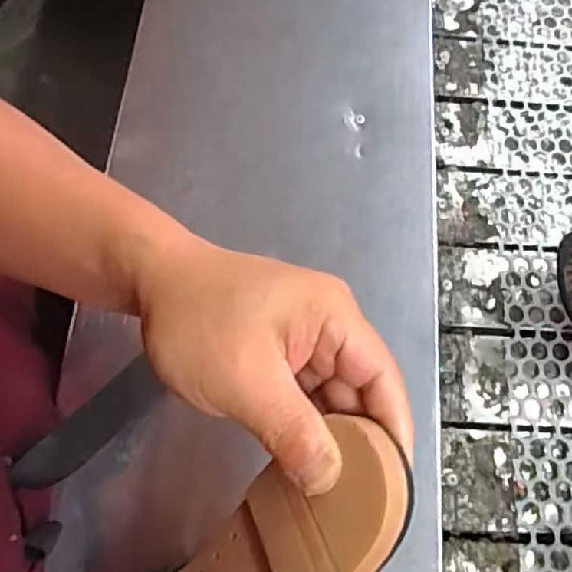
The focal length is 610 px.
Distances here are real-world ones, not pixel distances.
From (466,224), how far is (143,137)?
24.7 cm

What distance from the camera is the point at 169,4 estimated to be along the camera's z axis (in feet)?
1.645

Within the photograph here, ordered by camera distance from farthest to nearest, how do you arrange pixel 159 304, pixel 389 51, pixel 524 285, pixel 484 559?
pixel 389 51
pixel 524 285
pixel 484 559
pixel 159 304

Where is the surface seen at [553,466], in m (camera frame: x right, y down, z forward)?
(0.178, 0.119, 0.393)

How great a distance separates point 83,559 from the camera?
0.387 metres

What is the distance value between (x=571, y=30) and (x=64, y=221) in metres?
0.456

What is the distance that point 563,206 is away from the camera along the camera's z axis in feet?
1.470

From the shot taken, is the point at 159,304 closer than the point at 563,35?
Yes

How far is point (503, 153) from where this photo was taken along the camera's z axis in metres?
0.466

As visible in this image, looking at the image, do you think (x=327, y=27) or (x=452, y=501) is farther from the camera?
(x=327, y=27)

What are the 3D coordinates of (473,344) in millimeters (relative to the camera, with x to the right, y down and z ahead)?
(134, 41, 421)

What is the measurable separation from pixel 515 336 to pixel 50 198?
0.305 m

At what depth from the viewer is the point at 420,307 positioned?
0.418m

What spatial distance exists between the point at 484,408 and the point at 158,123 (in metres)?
0.311

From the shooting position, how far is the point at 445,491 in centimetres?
39.5

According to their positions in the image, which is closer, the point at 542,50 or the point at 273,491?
the point at 273,491

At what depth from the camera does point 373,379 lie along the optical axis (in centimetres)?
25.2

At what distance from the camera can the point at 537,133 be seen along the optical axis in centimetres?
46.8

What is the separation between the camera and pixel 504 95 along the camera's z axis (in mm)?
484

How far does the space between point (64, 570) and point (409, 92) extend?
38.4cm

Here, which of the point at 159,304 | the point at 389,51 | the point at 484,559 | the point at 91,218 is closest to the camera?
the point at 159,304

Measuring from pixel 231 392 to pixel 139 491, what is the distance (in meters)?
0.178

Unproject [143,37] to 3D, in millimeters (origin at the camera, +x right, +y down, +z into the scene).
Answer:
(-108, -195, 484)
